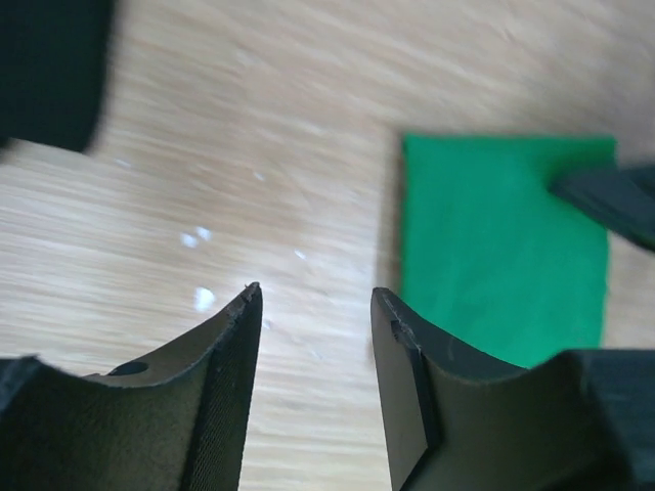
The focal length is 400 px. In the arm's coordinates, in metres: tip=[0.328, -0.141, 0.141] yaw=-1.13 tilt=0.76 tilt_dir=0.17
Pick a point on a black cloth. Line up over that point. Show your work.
Black cloth: at (53, 41)
Spot straight below the gripper: (274, 246)
Error right in the image ≈ -0.115 m
Error up in the image ≈ 0.115 m
Image right, in the arm's axes = (cos(yaw), sin(yaw)) = (cos(-1.13), sin(-1.13)) = (0.427, -0.904)
Image up, in the arm's axes = (-sin(yaw), cos(yaw)) = (0.904, 0.427)
Move = error right × image right + error up × image up = -0.115 × (0.427, -0.904) + 0.115 × (0.904, 0.427) = (0.055, 0.153) m
Goal = tip + move = (0.328, -0.141) + (0.055, 0.153) = (0.383, 0.012) m
Length of the move = √(0.055² + 0.153²) = 0.163 m
Lined up before moving (within 0.02 m)? 0.163 ≥ 0.02, so no
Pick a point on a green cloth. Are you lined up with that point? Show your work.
Green cloth: at (506, 261)
Spot straight below the gripper: (274, 246)
Error right in the image ≈ 0.163 m
Error up in the image ≈ -0.014 m
Image right, in the arm's axes = (cos(yaw), sin(yaw)) = (cos(-1.13), sin(-1.13)) = (0.427, -0.904)
Image up, in the arm's axes = (-sin(yaw), cos(yaw)) = (0.904, 0.427)
Move = error right × image right + error up × image up = 0.163 × (0.427, -0.904) + (-0.014) × (0.904, 0.427) = (0.057, -0.153) m
Goal = tip + move = (0.328, -0.141) + (0.057, -0.153) = (0.385, -0.294) m
Length of the move = √(0.057² + (-0.153)²) = 0.163 m
Lined up (within 0.02 m)? 0.163 ≥ 0.02, so no
